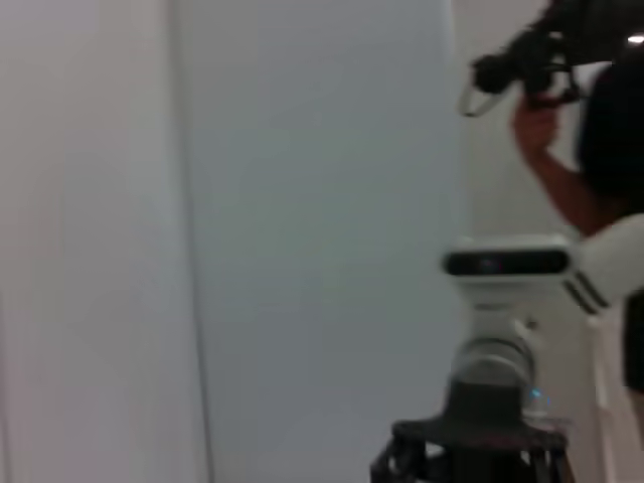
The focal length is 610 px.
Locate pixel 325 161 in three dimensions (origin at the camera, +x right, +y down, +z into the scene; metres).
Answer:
(0.013, -0.104, 0.767)

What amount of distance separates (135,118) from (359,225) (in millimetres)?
293

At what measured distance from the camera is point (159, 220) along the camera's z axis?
73.1 cm

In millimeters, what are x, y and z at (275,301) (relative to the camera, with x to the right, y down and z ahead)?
(-52, 74, 792)

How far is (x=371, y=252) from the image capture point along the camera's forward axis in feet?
2.506

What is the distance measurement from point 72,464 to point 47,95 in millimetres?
337

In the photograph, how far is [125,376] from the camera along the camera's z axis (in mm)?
649

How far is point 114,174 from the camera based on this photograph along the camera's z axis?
648 mm

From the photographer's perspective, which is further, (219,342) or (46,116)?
(219,342)

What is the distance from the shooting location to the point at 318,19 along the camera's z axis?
2.494 ft

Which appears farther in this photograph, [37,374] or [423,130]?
[423,130]

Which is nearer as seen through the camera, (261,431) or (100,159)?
(100,159)

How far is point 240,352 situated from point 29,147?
386 mm

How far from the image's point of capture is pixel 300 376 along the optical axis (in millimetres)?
798

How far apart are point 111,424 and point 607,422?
127.7 centimetres

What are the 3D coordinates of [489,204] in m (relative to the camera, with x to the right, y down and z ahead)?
(0.409, -0.093, 1.443)

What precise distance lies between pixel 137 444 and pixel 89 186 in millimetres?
284

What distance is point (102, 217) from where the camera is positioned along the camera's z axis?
0.624m

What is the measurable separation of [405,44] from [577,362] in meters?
1.084

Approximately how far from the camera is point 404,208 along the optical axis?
2.469 ft

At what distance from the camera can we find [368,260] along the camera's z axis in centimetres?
76.6
